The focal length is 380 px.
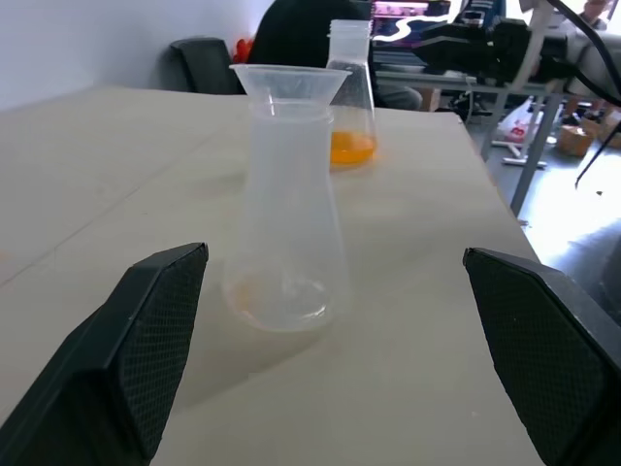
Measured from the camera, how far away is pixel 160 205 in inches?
14.36

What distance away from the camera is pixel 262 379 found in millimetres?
196

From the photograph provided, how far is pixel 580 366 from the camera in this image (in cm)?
6.0

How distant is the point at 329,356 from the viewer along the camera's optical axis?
209 mm

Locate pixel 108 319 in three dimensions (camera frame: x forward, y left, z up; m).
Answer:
(0.062, 0.033, -0.014)

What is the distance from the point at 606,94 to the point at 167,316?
0.433 metres

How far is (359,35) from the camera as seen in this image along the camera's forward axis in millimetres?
339

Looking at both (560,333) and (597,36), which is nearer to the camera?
(560,333)

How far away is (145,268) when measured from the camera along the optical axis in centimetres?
7.5

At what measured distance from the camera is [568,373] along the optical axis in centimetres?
6.3

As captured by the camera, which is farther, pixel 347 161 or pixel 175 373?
pixel 347 161

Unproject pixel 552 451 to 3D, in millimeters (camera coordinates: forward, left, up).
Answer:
(66, -42, -38)

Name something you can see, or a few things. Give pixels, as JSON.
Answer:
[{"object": "clear funnel", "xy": [288, 83]}]

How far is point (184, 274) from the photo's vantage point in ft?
0.277

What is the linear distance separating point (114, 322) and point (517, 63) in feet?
1.366

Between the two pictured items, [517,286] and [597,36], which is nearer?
[517,286]

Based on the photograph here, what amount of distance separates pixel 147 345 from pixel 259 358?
0.151m

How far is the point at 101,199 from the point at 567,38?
0.469 m
